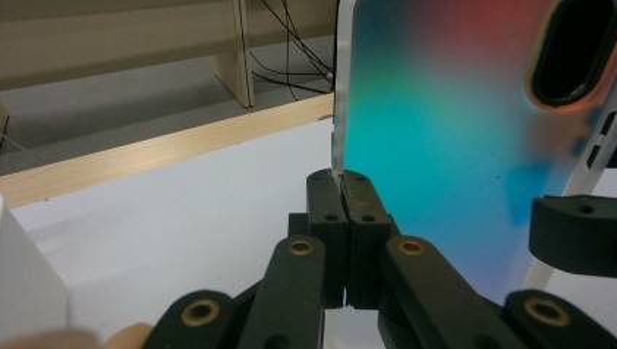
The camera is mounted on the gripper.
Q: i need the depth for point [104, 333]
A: 21.1 centimetres.
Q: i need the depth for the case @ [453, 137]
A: 11.7 centimetres.
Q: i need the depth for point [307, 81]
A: 191.3 centimetres.
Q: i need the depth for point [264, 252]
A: 26.7 centimetres.
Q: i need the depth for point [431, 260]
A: 6.4 centimetres.
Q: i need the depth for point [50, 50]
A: 123.0 centimetres.
